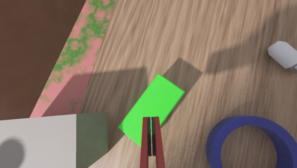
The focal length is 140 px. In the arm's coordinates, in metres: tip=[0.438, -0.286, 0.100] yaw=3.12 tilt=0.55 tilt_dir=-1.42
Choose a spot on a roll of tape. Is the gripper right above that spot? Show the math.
Roll of tape: pixel (268, 127)
Going straight down, the gripper lands at: (155, 121)
Gap right in the image ≈ 0.130 m
Gap up in the image ≈ -0.008 m
Image right, in the arm's axes = (cos(yaw), sin(yaw)) = (cos(3.12), sin(3.12)) = (-1.000, 0.022)
Image up, in the arm's axes = (-sin(yaw), cos(yaw)) = (-0.022, -1.000)
Move = gap right × image right + gap up × image up = 0.130 × (-1.000, 0.022) + (-0.008) × (-0.022, -1.000) = (-0.130, 0.011) m
New position = tip + move = (0.438, -0.286) + (-0.130, 0.011) = (0.308, -0.275) m
Distance to move = √((-0.130)² + 0.011²) = 0.130 m
Lined up (within 0.02 m)? 0.130 ≥ 0.02, so no
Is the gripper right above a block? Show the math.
Block: pixel (151, 106)
Going straight down, the gripper lands at: (155, 121)
Gap right in the image ≈ -0.005 m
Gap up in the image ≈ 0.019 m
Image right, in the arm's axes = (cos(yaw), sin(yaw)) = (cos(3.12), sin(3.12)) = (-1.000, 0.022)
Image up, in the arm's axes = (-sin(yaw), cos(yaw)) = (-0.022, -1.000)
Move = gap right × image right + gap up × image up = -0.005 × (-1.000, 0.022) + 0.019 × (-0.022, -1.000) = (0.005, -0.019) m
New position = tip + move = (0.438, -0.286) + (0.005, -0.019) = (0.443, -0.305) m
Distance to move = √(0.005² + (-0.019)²) = 0.01965 m
Lined up (within 0.02 m)? 0.01965 < 0.02, so yes
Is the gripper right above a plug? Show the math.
Plug: pixel (284, 55)
Going straight down, the gripper lands at: (155, 121)
Gap right in the image ≈ 0.165 m
Gap up in the image ≈ 0.079 m
Image right, in the arm's axes = (cos(yaw), sin(yaw)) = (cos(3.12), sin(3.12)) = (-1.000, 0.022)
Image up, in the arm's axes = (-sin(yaw), cos(yaw)) = (-0.022, -1.000)
Move = gap right × image right + gap up × image up = 0.165 × (-1.000, 0.022) + 0.079 × (-0.022, -1.000) = (-0.167, -0.075) m
New position = tip + move = (0.438, -0.286) + (-0.167, -0.075) = (0.271, -0.361) m
Distance to move = √((-0.167)² + (-0.075)²) = 0.183 m
Lined up (within 0.02 m)? 0.183 ≥ 0.02, so no
